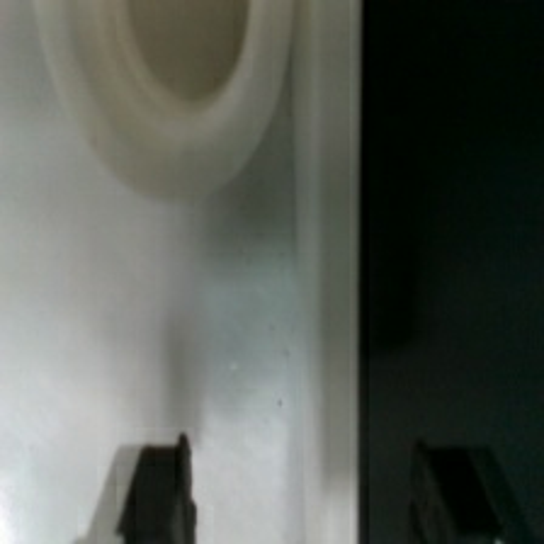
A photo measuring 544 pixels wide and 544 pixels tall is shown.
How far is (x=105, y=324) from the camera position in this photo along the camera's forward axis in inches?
4.92

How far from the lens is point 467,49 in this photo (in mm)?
116

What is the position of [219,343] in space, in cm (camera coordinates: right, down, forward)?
(-1.9, 1.4, 12.9)

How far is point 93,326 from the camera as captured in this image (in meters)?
0.125

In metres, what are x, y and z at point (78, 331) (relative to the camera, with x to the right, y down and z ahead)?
(-0.064, 0.012, 0.125)

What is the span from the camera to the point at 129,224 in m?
0.120

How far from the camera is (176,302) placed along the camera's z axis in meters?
0.125

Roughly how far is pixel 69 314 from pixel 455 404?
0.132 m

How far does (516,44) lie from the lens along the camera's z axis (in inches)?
4.58

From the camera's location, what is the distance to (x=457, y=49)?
0.115 metres

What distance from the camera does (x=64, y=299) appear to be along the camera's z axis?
0.402ft

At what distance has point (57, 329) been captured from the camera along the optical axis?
0.407ft

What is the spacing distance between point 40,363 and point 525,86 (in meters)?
0.162

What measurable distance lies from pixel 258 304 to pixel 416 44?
0.066 meters

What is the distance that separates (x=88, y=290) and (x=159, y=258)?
0.023m

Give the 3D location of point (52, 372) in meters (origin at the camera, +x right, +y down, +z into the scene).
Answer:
(-0.073, 0.019, 0.126)
